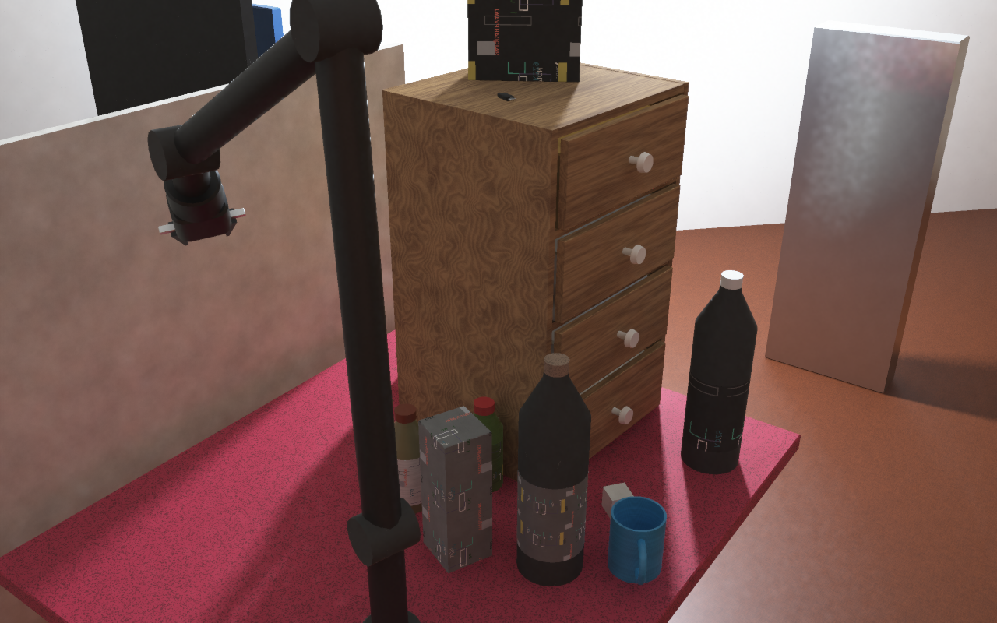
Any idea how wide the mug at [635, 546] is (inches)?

~2.7 in

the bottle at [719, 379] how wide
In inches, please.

~3.3 in

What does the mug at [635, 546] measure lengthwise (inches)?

~4.3 in

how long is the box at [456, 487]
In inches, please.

~8.4 in

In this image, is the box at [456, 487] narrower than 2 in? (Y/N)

N

